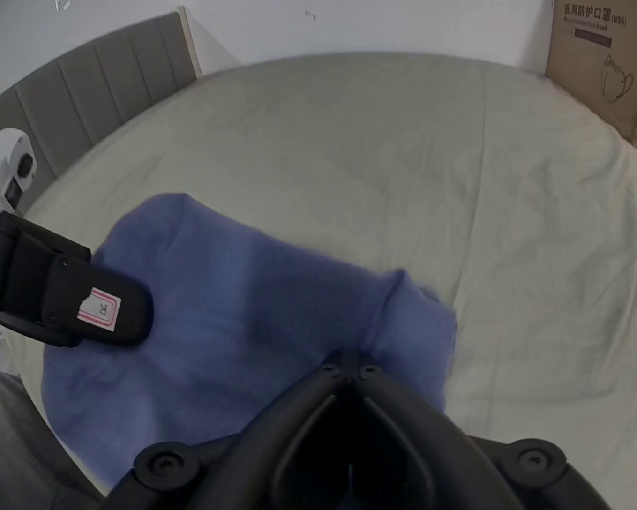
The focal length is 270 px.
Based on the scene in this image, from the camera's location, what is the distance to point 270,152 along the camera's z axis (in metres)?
0.306

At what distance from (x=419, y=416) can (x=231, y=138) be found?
399mm

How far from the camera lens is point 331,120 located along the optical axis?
0.346 metres

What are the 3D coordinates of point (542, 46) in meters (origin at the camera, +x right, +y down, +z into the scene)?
(0.817, -0.782, 0.534)

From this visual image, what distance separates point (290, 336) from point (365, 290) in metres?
0.046

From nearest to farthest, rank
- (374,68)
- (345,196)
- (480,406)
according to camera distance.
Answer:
(480,406) → (345,196) → (374,68)

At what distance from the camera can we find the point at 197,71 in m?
0.995

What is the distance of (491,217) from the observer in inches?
7.40

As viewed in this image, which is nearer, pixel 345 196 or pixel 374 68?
pixel 345 196

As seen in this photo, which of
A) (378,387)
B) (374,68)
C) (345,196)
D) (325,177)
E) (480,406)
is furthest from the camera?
(374,68)

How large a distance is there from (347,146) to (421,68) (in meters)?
0.493

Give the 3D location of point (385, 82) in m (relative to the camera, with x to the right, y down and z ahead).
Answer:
(0.129, -0.349, 0.454)

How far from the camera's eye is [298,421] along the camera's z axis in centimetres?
6.7

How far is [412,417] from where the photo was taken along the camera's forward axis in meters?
0.063

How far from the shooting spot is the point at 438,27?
65.6 centimetres

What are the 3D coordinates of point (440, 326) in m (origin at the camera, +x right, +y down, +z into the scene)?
(0.062, 0.038, 0.125)

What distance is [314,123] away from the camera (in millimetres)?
344

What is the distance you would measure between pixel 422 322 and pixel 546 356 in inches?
3.49

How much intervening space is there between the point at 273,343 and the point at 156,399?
84 mm

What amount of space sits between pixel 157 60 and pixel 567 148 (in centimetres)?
130.5

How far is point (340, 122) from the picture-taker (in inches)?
13.30

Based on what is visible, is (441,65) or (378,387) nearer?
(378,387)

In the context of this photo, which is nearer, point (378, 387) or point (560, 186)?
point (378, 387)
